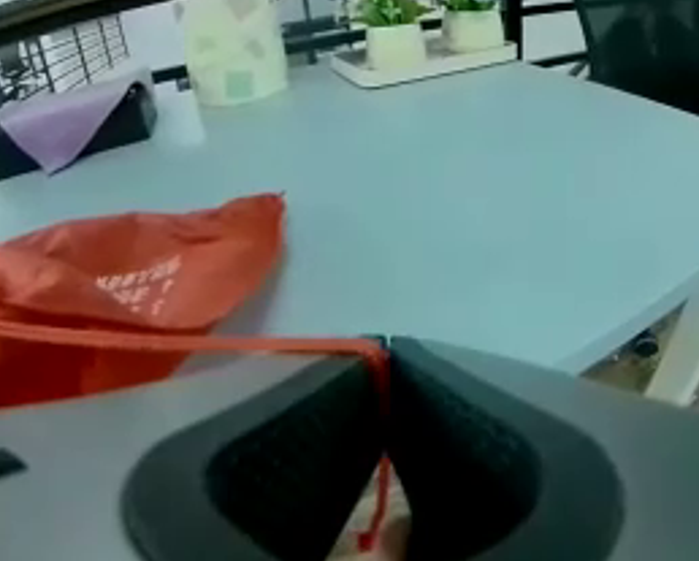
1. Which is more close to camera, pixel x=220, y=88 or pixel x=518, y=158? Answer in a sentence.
The nearer one is pixel x=518, y=158.
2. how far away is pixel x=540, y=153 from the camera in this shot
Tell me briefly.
Around 352 millimetres.
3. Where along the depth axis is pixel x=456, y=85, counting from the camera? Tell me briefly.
Depth: 546 millimetres.
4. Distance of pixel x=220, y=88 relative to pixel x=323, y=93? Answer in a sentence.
It's about 170 millimetres.
